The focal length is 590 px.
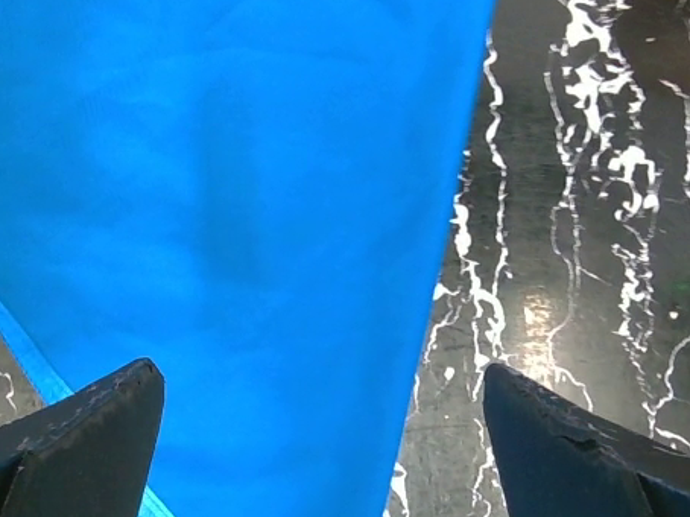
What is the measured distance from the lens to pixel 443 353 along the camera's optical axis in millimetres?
344

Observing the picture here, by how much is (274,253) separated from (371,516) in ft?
0.527

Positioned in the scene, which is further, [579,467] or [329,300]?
[329,300]

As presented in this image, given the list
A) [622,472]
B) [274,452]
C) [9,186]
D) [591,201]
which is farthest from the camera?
[591,201]

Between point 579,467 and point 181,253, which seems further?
point 181,253

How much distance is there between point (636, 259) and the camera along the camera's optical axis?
1.221 ft

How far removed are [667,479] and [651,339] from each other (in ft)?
1.098

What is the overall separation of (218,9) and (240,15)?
0.012m

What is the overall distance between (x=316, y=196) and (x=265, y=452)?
0.469ft

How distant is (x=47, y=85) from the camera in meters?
0.297

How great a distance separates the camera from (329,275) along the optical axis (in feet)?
1.074

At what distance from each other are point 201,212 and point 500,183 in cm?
17.2

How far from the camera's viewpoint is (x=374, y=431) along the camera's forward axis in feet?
1.090

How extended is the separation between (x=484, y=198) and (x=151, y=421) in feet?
0.847

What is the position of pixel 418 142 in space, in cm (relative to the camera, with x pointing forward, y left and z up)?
(33.9, -4.1, 6.5)

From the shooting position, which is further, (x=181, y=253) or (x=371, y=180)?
(x=371, y=180)

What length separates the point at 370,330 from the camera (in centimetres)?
33.2

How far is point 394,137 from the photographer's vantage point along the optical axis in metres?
0.336

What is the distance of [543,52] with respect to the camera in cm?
35.8

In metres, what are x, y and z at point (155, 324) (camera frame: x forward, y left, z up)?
(0.307, 0.099, -0.035)

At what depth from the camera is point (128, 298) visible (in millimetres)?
304

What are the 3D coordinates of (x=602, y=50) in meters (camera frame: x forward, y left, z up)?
(0.366, -0.155, 0.124)

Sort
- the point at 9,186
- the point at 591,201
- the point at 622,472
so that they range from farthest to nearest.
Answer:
the point at 591,201, the point at 9,186, the point at 622,472
